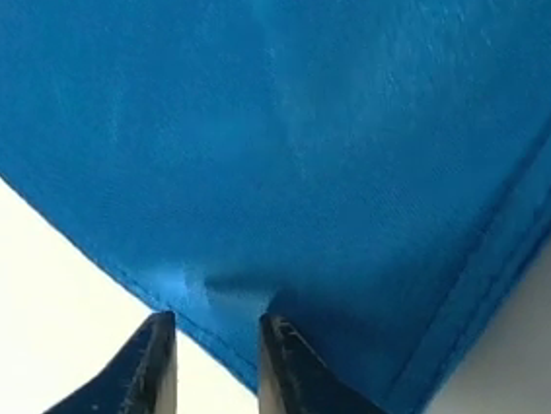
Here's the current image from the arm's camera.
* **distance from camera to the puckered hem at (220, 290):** 15.9 centimetres
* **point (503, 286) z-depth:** 11.3 centimetres
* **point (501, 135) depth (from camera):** 10.7 centimetres
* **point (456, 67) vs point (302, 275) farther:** point (302, 275)
